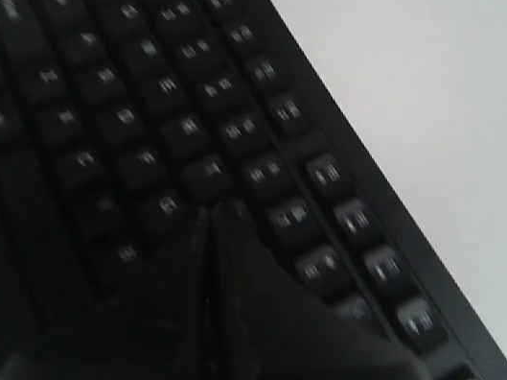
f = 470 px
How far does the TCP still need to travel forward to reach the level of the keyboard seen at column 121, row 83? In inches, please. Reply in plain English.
The approach-axis offset between the TCP and the keyboard seen at column 121, row 83 is 2.7 in.

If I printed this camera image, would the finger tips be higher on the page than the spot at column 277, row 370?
Yes.

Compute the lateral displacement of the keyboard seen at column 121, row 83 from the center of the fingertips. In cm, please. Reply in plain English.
Lining my fingers up with the keyboard seen at column 121, row 83 takes a sideways move of 3.1 cm left.

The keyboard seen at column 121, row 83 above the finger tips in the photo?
Yes.

